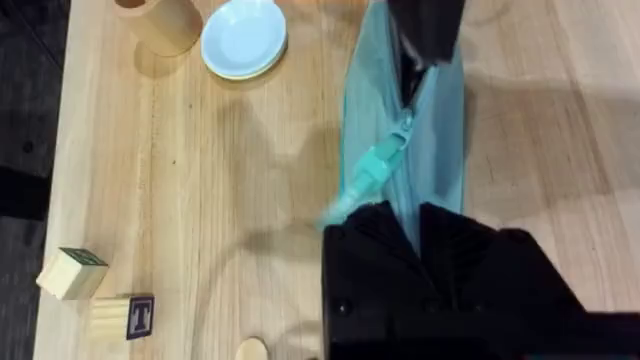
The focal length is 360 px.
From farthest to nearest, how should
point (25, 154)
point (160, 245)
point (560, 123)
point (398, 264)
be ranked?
point (25, 154) → point (160, 245) → point (560, 123) → point (398, 264)

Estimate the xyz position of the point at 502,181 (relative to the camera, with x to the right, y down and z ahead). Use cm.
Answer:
(13.5, -0.2, 26.5)

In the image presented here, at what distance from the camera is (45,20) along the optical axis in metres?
1.581

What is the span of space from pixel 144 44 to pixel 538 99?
0.352 m

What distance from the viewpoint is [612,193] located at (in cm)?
25.1

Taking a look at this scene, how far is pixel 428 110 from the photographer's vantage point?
208 mm

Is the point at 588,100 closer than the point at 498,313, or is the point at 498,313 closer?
the point at 498,313

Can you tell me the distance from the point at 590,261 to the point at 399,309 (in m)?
0.210

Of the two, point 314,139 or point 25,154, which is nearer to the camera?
point 314,139

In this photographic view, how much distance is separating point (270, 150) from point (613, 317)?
9.70 inches

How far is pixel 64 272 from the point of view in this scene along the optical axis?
27.6 cm

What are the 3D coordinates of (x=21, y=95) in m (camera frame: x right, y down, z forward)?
(-1.223, -0.365, 1.504)

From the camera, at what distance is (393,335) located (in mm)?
98

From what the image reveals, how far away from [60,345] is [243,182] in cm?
19.7

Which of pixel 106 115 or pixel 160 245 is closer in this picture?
pixel 160 245

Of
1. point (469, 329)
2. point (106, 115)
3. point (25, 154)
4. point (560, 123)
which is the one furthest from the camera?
point (25, 154)

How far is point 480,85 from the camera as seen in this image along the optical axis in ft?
0.939

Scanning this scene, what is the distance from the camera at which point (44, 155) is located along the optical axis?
140.6cm

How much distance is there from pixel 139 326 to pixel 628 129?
1.253ft

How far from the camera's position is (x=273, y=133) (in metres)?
0.307

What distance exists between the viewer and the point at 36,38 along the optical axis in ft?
4.887

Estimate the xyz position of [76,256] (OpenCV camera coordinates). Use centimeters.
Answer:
(-18.9, 5.7, 28.5)

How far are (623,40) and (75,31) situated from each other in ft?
1.624
